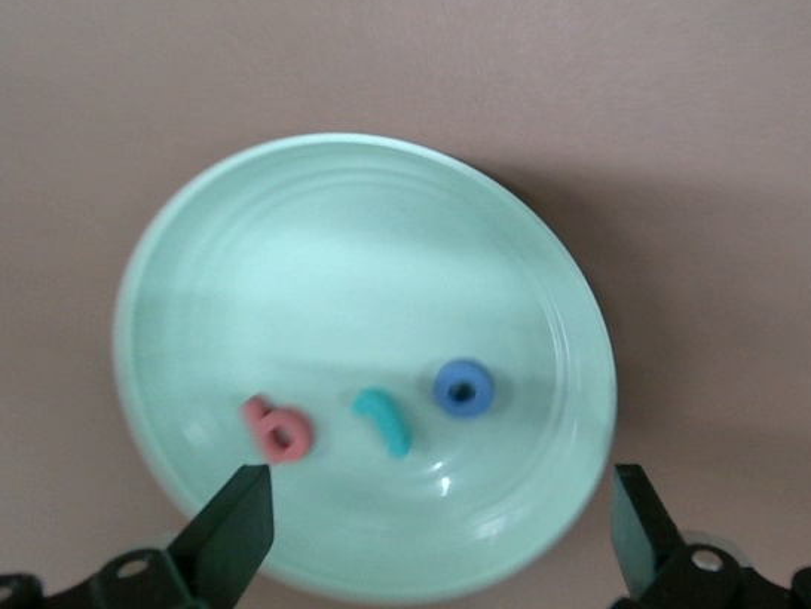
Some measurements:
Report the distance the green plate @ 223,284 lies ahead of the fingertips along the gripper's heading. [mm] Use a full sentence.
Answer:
In the pointing direction, the distance still to close between the jaws and the green plate @ 223,284 is 75 mm.
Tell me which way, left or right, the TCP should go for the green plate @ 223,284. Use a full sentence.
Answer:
To center on the green plate @ 223,284, the arm must translate left.
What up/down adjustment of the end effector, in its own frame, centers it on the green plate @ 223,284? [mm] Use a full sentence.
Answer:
The gripper's vertical error to the green plate @ 223,284, expressed in its own frame, is 45 mm up.
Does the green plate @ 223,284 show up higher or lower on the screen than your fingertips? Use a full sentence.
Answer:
In the shot, the green plate @ 223,284 appears higher than the fingertips.
